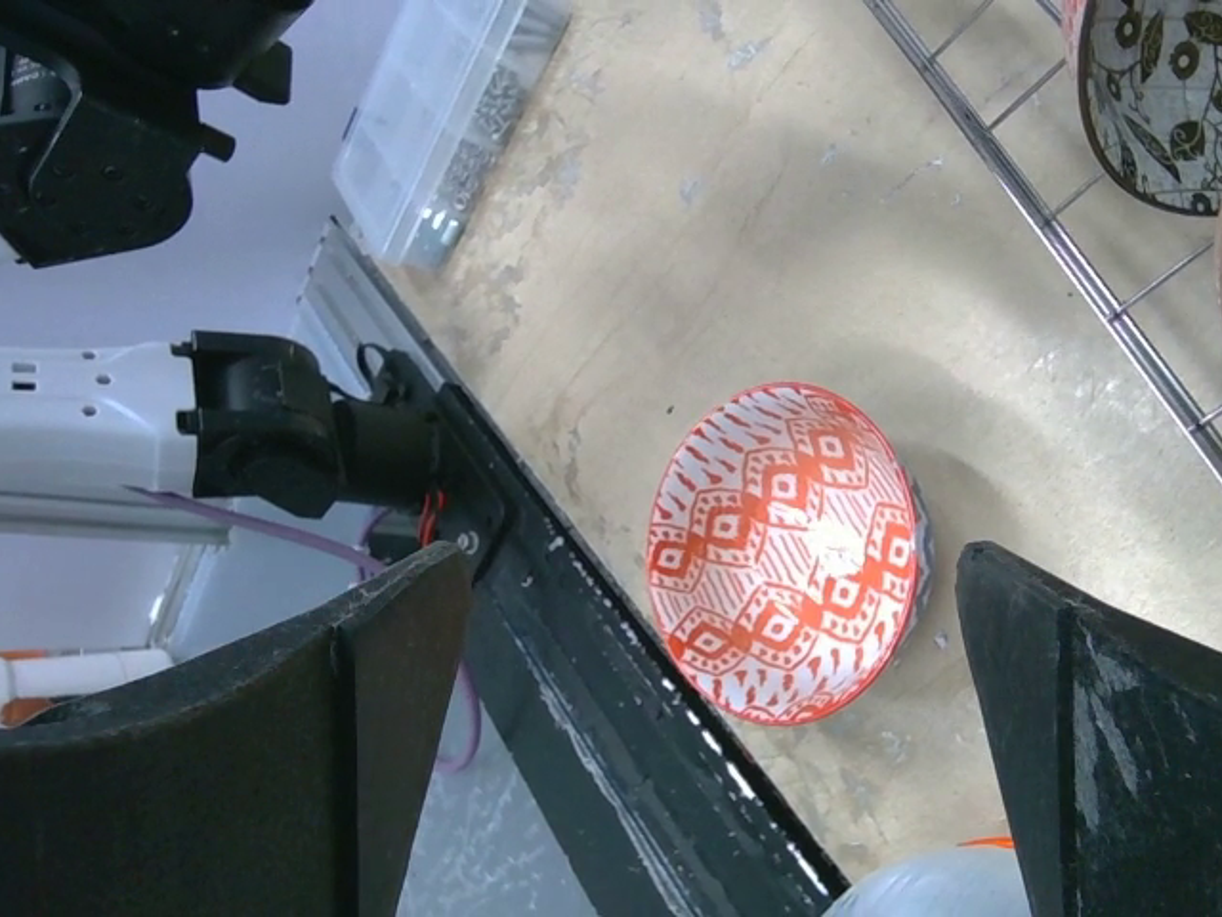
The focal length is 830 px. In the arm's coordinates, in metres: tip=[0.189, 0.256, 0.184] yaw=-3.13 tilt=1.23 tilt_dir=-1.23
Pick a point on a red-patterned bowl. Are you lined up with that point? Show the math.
Red-patterned bowl: at (787, 549)
Spot straight below the gripper: (1070, 595)
Error right in the picture ≈ -0.107 m
Error up in the picture ≈ 0.023 m
Picture right, in the arm's axes = (cos(yaw), sin(yaw)) = (cos(-3.13), sin(-3.13)) = (-1.000, -0.012)
Picture up, in the arm's axes = (-sin(yaw), cos(yaw)) = (0.012, -1.000)
Move = error right × picture right + error up × picture up = -0.107 × (-1.000, -0.012) + 0.023 × (0.012, -1.000) = (0.107, -0.022) m
New position = tip + move = (0.189, 0.256) + (0.107, -0.022) = (0.296, 0.234) m
Distance to move = √(0.107² + (-0.022)²) = 0.109 m
Lined up (within 0.02 m)? 0.109 ≥ 0.02, so no
